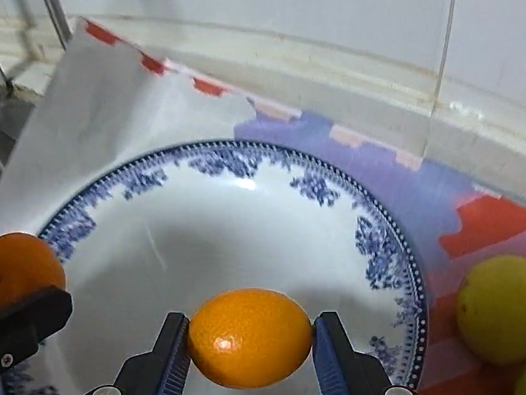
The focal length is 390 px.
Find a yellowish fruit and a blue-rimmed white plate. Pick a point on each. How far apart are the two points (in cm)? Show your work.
Yellowish fruit: pixel (251, 337), depth ≈ 10.5 cm
Blue-rimmed white plate: pixel (177, 226), depth ≈ 22.1 cm
Gap in the image plane ≈ 5.1 cm
Depth gap = 22.1 - 10.5 = 11.6 cm
Distance = √(gap in the image plane² + depth gap²) = √(5.1² + 11.6²) = 12.7 cm
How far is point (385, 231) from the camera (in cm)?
19.3
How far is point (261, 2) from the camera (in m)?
0.232
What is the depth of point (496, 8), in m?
0.147
